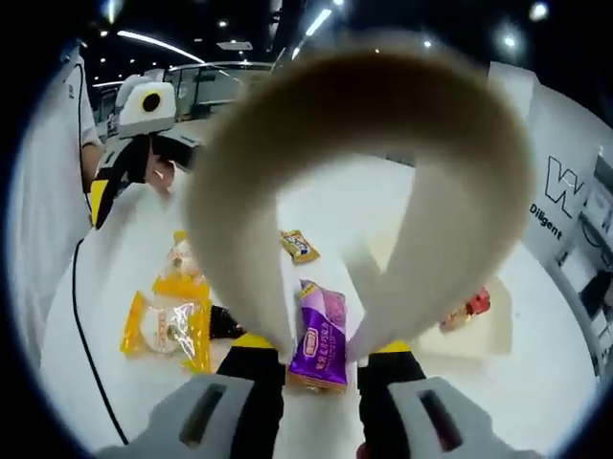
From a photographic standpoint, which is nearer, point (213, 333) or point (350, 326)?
point (213, 333)

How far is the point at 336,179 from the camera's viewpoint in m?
0.395

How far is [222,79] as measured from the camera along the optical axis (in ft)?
10.516

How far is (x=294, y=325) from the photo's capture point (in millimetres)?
136

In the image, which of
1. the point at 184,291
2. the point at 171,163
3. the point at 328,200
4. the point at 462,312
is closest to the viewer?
the point at 184,291

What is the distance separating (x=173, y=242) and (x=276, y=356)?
0.536ft

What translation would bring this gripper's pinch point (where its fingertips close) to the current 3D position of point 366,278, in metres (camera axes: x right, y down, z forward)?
(0.036, -0.016, 0.062)

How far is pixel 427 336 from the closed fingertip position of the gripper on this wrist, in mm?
91

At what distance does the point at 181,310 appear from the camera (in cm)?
10.6

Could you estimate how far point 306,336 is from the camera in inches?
4.20

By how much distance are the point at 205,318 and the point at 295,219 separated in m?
0.161

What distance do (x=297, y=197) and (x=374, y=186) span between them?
0.202 metres

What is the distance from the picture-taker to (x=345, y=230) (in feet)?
0.817

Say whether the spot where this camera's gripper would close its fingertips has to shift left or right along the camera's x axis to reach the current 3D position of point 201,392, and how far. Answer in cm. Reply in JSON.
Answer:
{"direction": "left", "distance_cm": 5.0}

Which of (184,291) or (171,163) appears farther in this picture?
(171,163)

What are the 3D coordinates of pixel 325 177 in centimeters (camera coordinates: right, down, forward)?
(1.5, -12.0, 38.7)

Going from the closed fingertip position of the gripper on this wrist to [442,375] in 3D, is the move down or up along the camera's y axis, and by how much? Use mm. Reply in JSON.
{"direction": "down", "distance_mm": 58}

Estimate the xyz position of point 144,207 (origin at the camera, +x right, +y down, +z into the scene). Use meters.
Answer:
(-0.232, -0.040, 0.194)

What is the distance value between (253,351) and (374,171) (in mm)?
544

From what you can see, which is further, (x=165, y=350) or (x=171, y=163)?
(x=171, y=163)

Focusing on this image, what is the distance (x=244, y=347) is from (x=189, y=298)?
0.258 feet

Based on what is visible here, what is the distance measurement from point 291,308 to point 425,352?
118 millimetres

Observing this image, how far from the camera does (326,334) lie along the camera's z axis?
0.111 m

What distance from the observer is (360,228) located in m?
0.262

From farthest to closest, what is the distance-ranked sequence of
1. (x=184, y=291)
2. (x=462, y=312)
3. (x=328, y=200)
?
(x=328, y=200)
(x=462, y=312)
(x=184, y=291)

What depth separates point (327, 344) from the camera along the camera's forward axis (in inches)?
4.15

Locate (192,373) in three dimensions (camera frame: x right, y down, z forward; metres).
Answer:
(-0.076, 0.082, 0.084)
